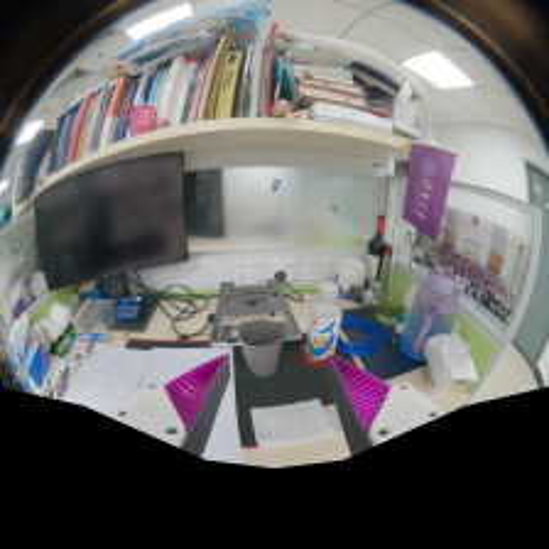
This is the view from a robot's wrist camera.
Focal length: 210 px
Operator: I'm wondering whether the grey cup at (263, 351) is less wide than 3 cm. (Y/N)
Robot: N
Operator: Determine whether the purple banner at (430, 185) or the dark monitor at (111, 216) is closer to the camera. Tell me briefly.
Robot: That's the purple banner.
Operator: please estimate depth for the small bottle at (322, 332)
Answer in cm. Tell me briefly.
Robot: Around 39.8 cm.
Operator: How far is the small bottle at (322, 332) located from the dark bottle at (378, 253)? Answer in cm. Tell me briefly.
Robot: Just about 38.6 cm.
Operator: which of the dark bottle at (378, 253) and the grey cup at (263, 351) does the camera see from farther away
Tell me briefly.
Robot: The dark bottle, by depth.
